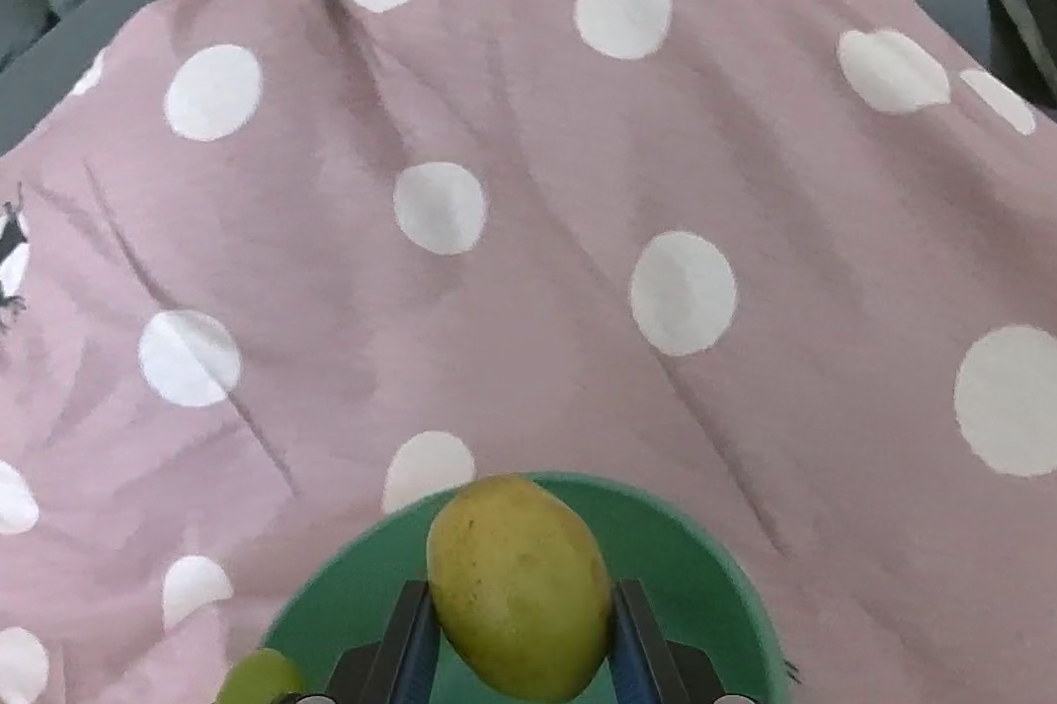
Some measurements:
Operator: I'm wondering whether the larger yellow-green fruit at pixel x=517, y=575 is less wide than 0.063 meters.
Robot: yep
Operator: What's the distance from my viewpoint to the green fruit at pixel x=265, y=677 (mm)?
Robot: roughly 163 millimeters
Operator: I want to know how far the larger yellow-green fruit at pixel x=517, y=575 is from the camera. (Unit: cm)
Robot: roughly 10.2 centimeters
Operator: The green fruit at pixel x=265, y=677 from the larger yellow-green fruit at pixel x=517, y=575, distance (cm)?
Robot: roughly 11.0 centimeters
